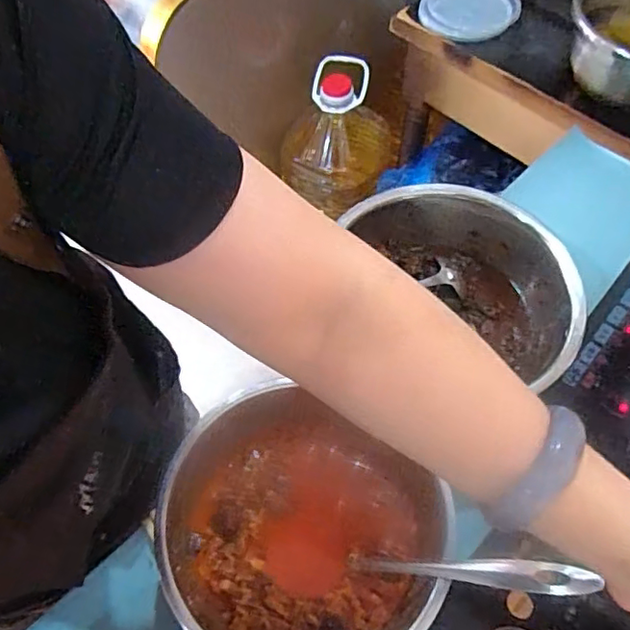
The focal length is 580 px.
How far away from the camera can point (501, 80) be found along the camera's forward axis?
3.093 feet

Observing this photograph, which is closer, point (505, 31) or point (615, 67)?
point (615, 67)

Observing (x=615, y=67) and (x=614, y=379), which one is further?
(x=615, y=67)

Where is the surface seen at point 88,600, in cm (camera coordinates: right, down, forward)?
(-20.7, 26.1, 51.8)

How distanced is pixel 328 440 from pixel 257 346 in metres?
0.276

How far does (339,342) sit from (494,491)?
0.119 m

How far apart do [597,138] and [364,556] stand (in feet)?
2.206

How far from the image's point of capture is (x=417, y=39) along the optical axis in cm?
100.4

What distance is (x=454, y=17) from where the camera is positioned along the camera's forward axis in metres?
0.996

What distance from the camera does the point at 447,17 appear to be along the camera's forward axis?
999 millimetres

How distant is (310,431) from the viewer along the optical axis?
0.555 metres

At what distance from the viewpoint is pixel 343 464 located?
1.787 ft

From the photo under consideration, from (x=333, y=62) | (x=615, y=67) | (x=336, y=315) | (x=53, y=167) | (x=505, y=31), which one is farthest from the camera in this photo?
(x=333, y=62)

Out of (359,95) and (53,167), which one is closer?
(53,167)

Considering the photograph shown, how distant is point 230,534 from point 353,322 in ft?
1.028

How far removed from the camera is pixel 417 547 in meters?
0.509

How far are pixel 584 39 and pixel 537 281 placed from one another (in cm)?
44.6

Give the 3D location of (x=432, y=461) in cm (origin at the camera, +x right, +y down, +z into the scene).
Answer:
(6.4, 7.9, 31.5)

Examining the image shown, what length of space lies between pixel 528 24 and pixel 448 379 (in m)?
0.911

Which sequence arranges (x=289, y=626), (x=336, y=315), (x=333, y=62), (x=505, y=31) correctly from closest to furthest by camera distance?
(x=336, y=315) < (x=289, y=626) < (x=505, y=31) < (x=333, y=62)

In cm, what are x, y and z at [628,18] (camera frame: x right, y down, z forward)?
(49.3, -46.6, 92.7)

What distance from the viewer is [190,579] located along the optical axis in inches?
19.15

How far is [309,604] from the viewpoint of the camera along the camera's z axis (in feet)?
1.587
